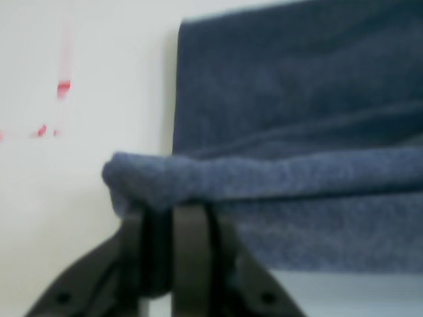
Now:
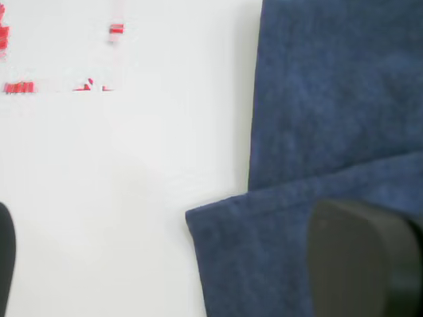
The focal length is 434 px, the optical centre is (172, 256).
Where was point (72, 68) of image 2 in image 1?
[29, 119]
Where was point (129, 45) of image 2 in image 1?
[80, 94]
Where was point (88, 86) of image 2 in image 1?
[42, 131]
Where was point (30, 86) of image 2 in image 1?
out of view
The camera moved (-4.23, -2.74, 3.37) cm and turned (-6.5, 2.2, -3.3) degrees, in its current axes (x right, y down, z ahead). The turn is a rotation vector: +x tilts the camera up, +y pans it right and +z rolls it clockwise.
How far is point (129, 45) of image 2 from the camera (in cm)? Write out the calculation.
Same point in image 1: (80, 94)
Lens distortion: small
With the camera's turn undone = (80, 94) rotated by (6.5, -2.2, 3.3) degrees = (69, 27)
Parallax in x = 69 - 129 = -60 px
Pixels from centre = 69 - 172 = -103 px
Depth = (focal length × move right - pixels from centre × move ahead) / parallax = (434 × (-4.23) - (-103) × 3.37) / (-60) = (-1835.82 - (-347.11)) / (-60) = -1488.71 / (-60) = 24.8 cm
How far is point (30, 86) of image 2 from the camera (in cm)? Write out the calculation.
Same point in image 1: out of view, so can't triangulate
Estimated depth ≈ 25.4 cm
